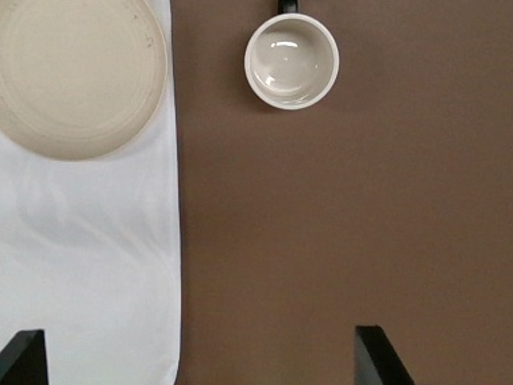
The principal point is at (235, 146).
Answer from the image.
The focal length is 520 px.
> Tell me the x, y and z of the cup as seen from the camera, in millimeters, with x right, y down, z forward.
64, -103, 603
